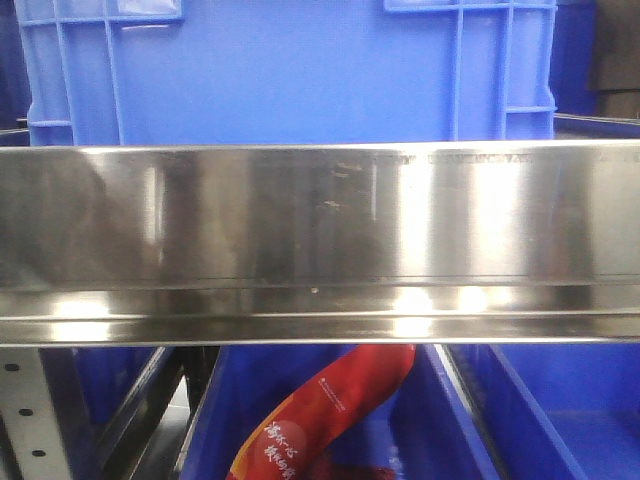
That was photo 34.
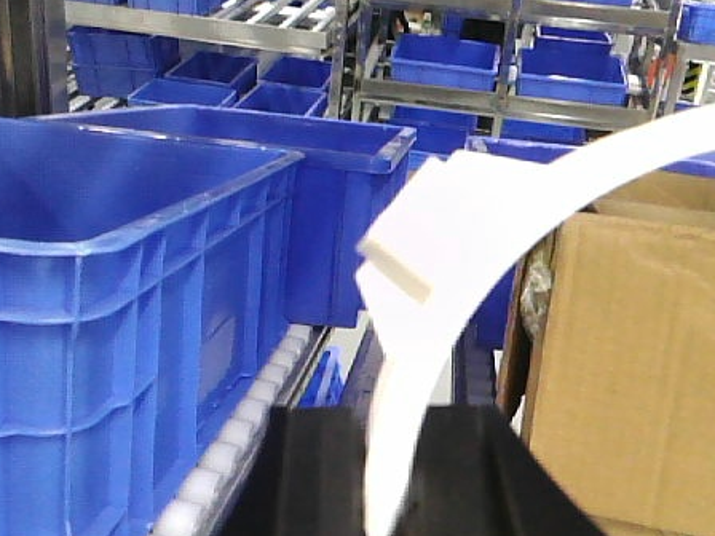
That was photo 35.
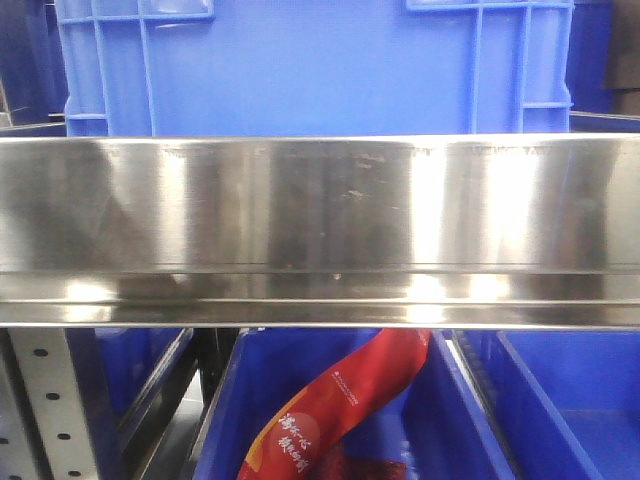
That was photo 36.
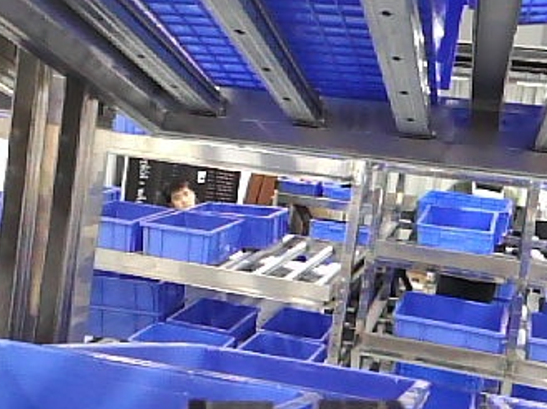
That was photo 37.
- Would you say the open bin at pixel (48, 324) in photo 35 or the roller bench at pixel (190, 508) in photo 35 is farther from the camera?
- the roller bench
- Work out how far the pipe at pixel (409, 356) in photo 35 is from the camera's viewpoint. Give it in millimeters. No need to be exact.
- 103 millimetres
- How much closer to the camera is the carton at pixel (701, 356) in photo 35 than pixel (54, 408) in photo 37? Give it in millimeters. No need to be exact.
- 348 millimetres
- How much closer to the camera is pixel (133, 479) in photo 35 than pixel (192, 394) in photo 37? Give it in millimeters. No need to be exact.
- 325 millimetres
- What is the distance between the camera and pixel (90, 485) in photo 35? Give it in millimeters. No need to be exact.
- 361 millimetres
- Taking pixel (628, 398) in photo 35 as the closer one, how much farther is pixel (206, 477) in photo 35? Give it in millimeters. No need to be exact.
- 86 millimetres
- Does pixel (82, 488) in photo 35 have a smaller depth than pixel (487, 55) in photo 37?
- yes
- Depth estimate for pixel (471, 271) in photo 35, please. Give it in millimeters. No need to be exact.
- 102 millimetres
